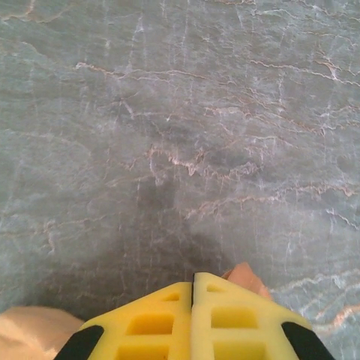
- camera depth of the orange-tan cloth at (248, 276) (metres): 0.216
- nearer to lens (the surface at (139, 123) / the surface at (161, 297)): surface at (161, 297)
- range to the surface at (51, 204) (metres): 0.206
- the surface at (118, 169) observed depth (metres): 0.212
- camera range to the surface at (0, 160) (metres): 0.205
